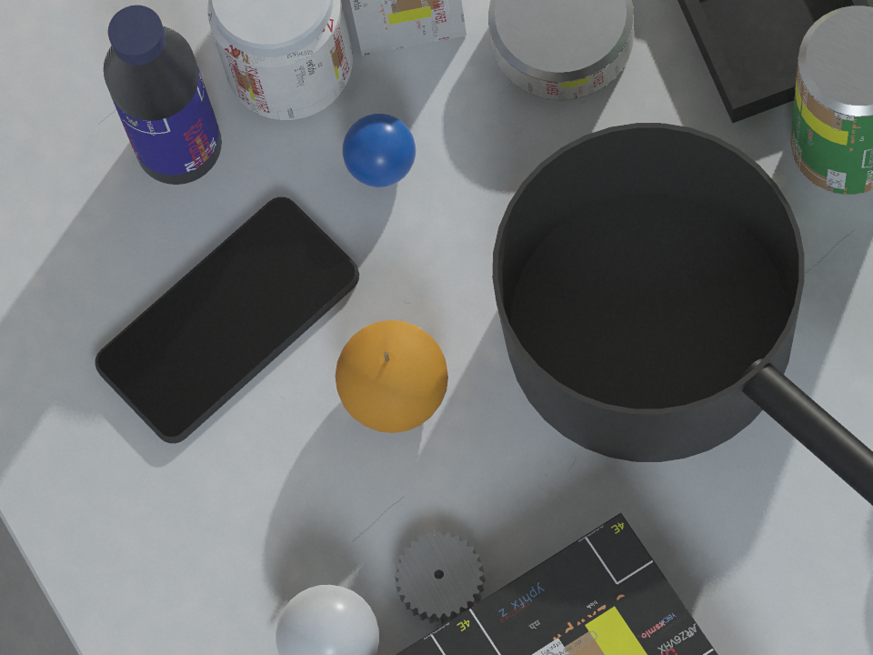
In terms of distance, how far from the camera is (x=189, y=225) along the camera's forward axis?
1820 millimetres

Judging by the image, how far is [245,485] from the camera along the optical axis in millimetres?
1764

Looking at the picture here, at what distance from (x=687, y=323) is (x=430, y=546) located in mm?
197

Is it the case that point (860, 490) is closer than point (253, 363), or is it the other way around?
point (860, 490)

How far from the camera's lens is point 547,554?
1738 mm

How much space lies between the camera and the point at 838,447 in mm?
1636

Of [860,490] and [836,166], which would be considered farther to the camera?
[836,166]

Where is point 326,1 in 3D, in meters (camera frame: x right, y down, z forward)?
(-0.062, -0.184, 1.751)

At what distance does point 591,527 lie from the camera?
5.714 ft

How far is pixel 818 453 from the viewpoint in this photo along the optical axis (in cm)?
164.4

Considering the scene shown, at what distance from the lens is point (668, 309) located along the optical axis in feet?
5.831

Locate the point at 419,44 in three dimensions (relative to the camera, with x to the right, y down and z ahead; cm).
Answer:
(-1.0, -16.8, 184.7)

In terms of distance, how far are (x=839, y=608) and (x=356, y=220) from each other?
0.360 meters

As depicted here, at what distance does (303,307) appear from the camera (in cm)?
178.9

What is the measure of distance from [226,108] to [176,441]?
20.9 cm

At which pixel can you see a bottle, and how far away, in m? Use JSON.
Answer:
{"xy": [160, 97], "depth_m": 1.721}

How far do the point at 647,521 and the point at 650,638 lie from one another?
0.094 metres
